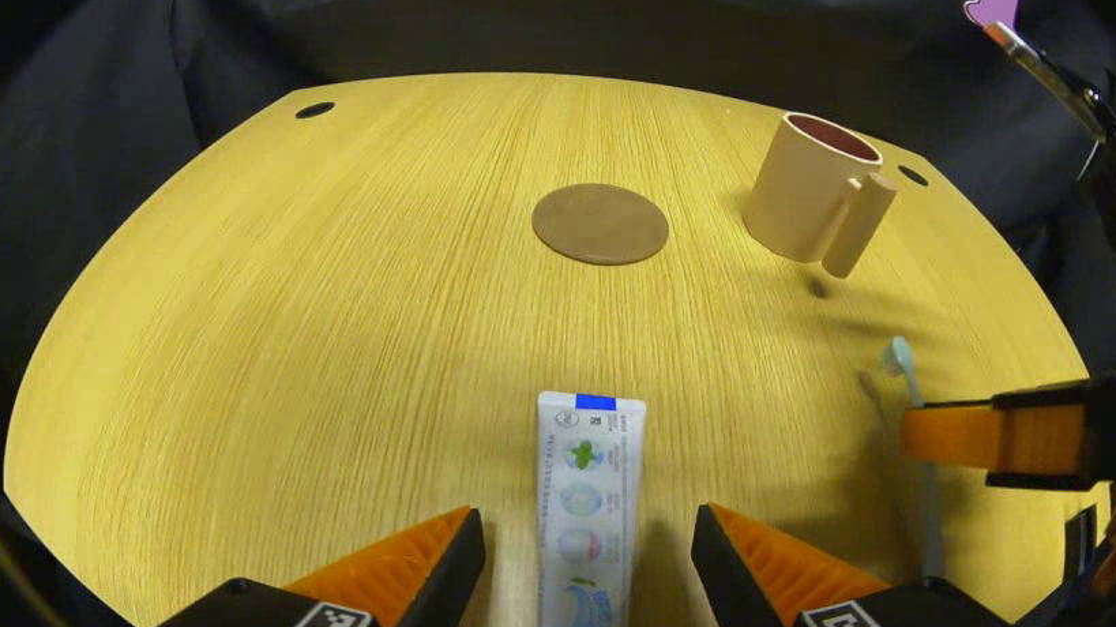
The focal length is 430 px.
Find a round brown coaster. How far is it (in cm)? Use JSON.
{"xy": [596, 221], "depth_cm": 27.1}
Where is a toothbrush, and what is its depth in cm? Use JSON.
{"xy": [900, 357], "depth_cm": 20.5}
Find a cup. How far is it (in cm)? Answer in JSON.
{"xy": [820, 194], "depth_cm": 22.8}
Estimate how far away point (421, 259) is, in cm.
23.5
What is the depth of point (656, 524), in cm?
16.1
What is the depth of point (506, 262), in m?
0.242
